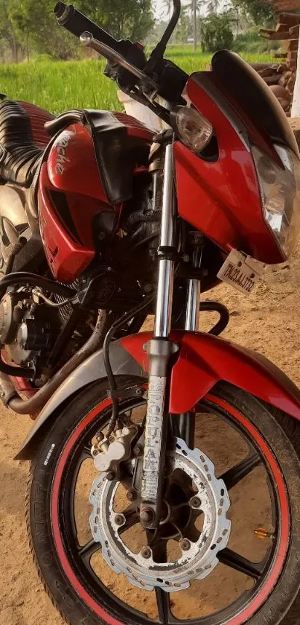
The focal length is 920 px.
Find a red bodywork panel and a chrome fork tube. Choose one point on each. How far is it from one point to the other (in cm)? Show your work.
Red bodywork panel: at (223, 188), depth ≈ 159.0 cm
Chrome fork tube: at (161, 355), depth ≈ 164.2 cm
Difference across the image ≈ 30.9 cm
Depth difference = 164.2 − 159.0 = 5.2 cm
Distance = √(difference across the image² + depth difference²) = √(30.9² + 5.2²) = 31.3 cm
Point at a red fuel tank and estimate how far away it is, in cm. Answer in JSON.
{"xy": [80, 198], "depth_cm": 185.5}
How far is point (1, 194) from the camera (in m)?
2.318
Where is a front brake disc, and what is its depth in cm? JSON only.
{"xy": [190, 549], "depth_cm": 167.8}
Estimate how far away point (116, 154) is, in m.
1.813
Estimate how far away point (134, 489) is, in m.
1.741
